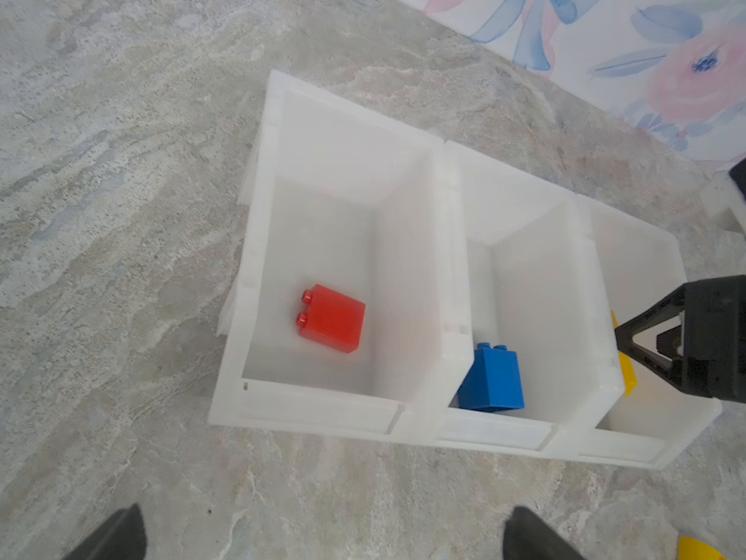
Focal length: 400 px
Operator: Along the camera's left-right direction, which way would the binned red lego @ [330, 323] have to move to get farther from the binned blue lego @ [491, 385]: left or right?
Robot: Left.
Operator: Suppose someone exchanges the positions of the binned red lego @ [330, 323] and the binned blue lego @ [491, 385]; where would the binned red lego @ [330, 323] sit relative to the binned blue lego @ [491, 385] in the photo, left or right?
Robot: Right.
